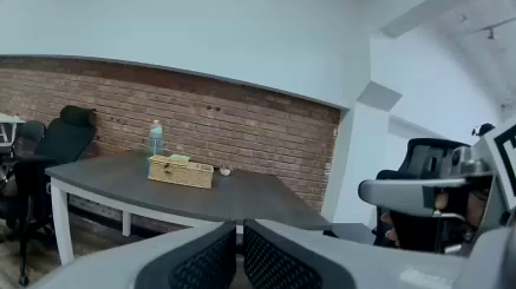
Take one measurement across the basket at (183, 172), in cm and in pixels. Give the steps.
Real size ~ 30.9 cm
Edge pixels: (149, 166), (212, 177)
Size in pixels = sqrt((212 - 149)**2 + (177 - 166)**2) = 64 px
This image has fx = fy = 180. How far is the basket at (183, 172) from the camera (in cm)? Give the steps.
Depth = focal length * real size / size in pixels = 180 * 30.9 / 64 = 86.9 cm
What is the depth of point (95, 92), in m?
1.264
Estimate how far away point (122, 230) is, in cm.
138.0
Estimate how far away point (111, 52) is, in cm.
115.1
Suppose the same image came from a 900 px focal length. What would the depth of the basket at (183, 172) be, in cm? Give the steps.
Depth = focal length * real size / size in pixels = 900 * 30.9 / 64 = 434.5 cm
